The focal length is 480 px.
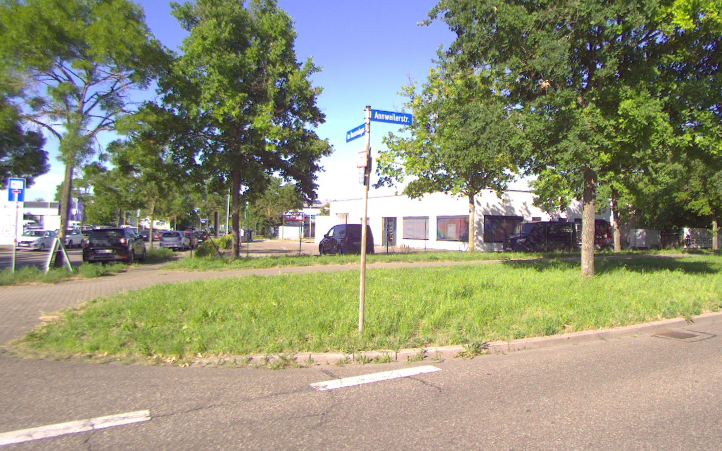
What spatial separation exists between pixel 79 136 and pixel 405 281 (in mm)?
9278

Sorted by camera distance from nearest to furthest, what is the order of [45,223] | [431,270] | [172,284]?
[172,284] < [431,270] < [45,223]

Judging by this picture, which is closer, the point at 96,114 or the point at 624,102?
the point at 624,102

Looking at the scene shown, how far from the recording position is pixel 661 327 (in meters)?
7.53

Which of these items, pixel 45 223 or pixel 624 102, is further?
pixel 45 223

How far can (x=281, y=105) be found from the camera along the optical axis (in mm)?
17672

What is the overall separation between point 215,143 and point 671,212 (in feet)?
125

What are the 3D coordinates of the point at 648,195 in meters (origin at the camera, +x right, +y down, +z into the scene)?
(22.72, -2.23, 36.85)

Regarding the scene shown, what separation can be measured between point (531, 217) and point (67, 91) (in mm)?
32150

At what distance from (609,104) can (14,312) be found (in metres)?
12.8

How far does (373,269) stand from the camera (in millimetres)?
13890

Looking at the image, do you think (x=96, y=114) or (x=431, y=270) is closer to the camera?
(x=431, y=270)

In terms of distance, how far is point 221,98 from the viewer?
51.6 ft

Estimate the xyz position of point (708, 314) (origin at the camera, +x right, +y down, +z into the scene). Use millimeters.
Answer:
(6205, 1532, 8322)

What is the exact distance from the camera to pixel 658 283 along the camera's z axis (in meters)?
10.6

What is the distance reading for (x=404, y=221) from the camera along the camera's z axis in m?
42.4

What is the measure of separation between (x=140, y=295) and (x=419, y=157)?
15.9 meters

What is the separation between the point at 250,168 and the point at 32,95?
7.07 m

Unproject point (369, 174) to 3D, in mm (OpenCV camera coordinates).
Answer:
(120, -642, 6259)

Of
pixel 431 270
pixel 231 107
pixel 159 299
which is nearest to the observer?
pixel 159 299

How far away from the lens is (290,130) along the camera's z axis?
1729cm

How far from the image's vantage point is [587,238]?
11400 millimetres

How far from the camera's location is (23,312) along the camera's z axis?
893 centimetres
